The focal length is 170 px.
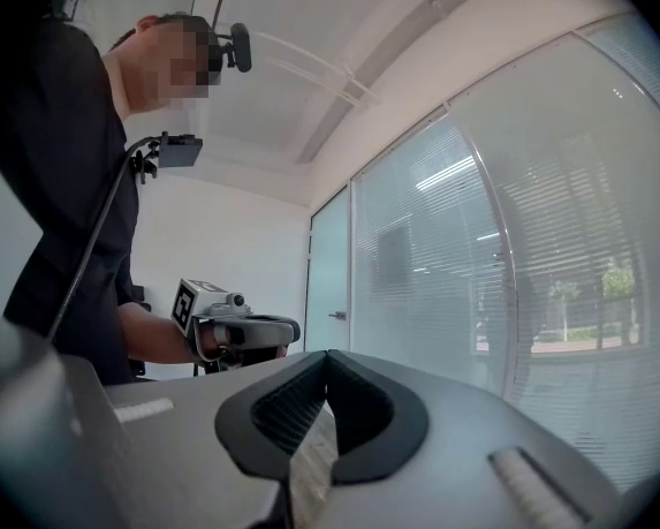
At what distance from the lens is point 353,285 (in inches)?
51.20

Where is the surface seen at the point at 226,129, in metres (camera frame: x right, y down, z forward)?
(-1.330, -1.740, 1.722)

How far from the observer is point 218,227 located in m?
1.70

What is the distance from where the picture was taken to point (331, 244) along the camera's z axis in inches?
65.63

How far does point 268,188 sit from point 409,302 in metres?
2.02

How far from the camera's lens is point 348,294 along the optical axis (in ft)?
4.27

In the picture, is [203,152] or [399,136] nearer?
[399,136]

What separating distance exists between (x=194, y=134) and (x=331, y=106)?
166.3cm

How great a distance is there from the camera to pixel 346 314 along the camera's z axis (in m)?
1.29

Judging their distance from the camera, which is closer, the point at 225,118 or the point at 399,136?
the point at 399,136

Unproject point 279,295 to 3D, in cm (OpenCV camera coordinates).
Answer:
(-56.3, 34.5, 187.6)

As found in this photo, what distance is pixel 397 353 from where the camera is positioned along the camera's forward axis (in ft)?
2.89

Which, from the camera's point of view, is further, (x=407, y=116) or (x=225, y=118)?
(x=225, y=118)

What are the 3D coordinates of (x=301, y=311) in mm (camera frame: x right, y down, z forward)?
(-332, 544, 1951)

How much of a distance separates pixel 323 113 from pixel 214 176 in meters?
1.47

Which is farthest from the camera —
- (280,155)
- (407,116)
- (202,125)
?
(280,155)

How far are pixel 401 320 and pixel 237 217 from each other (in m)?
1.90

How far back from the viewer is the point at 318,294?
1.74 metres

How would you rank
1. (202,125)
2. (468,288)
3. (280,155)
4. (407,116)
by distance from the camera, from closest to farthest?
(468,288) → (407,116) → (202,125) → (280,155)

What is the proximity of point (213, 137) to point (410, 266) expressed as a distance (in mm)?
2729

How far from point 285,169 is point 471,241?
7.527ft

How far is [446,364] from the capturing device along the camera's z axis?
2.113 ft

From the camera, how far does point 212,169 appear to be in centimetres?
173.4
